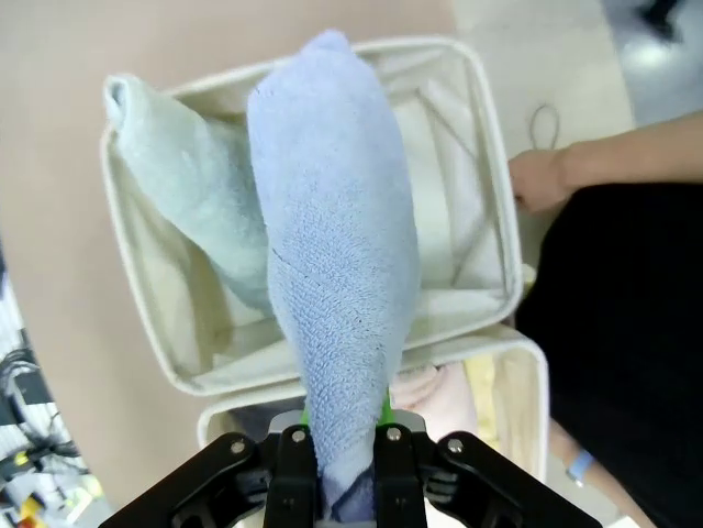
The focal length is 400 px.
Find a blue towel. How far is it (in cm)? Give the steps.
Location: (327, 156)
Opposite edges: (269, 286), (418, 266)
Apparent size = sqrt((418 - 269)^2 + (286 - 266)^2) = 150 px
Actual size ≈ 5.1 cm
Depth = focal length * actual size / apparent size = 400 * 5.1 / 150 = 13.6 cm
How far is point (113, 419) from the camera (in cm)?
42.0
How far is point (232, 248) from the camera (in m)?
0.283
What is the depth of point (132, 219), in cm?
25.7
